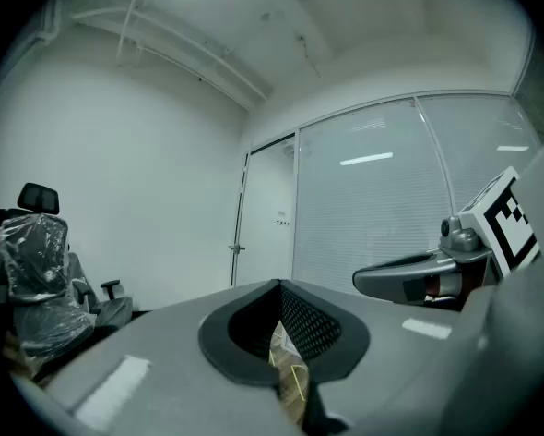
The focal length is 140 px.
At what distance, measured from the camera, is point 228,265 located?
177.3 cm

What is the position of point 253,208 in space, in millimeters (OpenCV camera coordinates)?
(-220, -113, 1607)

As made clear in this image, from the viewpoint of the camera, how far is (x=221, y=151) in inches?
70.47

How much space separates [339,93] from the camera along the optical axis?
102.3 centimetres

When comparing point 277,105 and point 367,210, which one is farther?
point 277,105

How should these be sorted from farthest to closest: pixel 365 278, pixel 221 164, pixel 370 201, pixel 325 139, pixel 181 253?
pixel 221 164, pixel 181 253, pixel 325 139, pixel 370 201, pixel 365 278

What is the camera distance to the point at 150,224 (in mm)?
1156

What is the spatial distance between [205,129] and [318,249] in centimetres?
198.4

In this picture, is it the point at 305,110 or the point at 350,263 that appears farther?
the point at 305,110

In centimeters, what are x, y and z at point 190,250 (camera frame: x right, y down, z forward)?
(-93.2, 37.4, 145.3)

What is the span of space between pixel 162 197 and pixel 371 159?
192.4 centimetres

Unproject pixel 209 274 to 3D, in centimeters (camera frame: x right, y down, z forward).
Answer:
(-77.9, 70.7, 159.9)

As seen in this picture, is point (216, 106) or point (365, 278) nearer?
point (365, 278)

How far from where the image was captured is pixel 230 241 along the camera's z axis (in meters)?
1.817

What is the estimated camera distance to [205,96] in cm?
152.4

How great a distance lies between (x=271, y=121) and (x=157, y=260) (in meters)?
2.097

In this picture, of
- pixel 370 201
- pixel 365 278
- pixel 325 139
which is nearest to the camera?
pixel 365 278

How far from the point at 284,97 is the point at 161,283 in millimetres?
2695

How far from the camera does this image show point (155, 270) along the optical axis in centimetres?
115.2

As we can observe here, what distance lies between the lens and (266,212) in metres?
1.463

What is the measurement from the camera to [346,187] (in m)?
0.938

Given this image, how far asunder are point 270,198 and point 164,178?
3.842ft

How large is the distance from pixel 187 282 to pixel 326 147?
2003 millimetres
